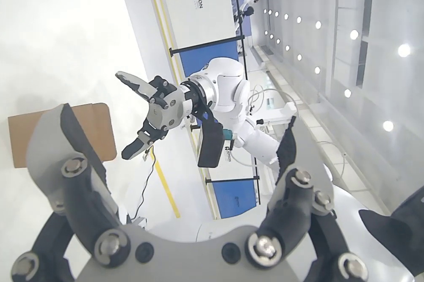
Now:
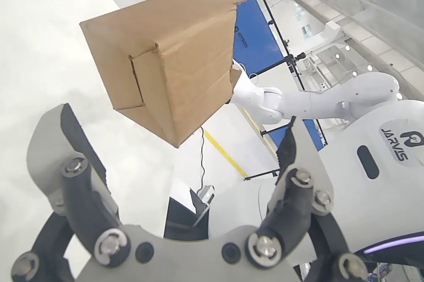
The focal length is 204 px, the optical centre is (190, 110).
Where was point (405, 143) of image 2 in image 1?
hidden
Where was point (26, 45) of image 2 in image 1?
[51, 32]
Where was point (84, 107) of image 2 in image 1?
[77, 103]
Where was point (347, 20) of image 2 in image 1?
[303, 106]
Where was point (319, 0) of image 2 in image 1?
[286, 82]
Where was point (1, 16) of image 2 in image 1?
[42, 0]
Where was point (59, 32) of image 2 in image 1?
[80, 31]
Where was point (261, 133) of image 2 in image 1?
[206, 181]
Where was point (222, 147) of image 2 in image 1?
[167, 182]
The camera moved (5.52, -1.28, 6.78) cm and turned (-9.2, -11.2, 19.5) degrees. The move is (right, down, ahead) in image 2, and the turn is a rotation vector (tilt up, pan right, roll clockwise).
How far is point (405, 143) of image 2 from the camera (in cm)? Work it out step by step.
Same point in image 1: hidden, so can't triangulate
Estimated depth ≈ 30.9 cm
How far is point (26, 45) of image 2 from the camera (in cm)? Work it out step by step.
Same point in image 1: (51, 32)
Lens distortion: too large to triangulate
Estimated depth ≈ 36.2 cm
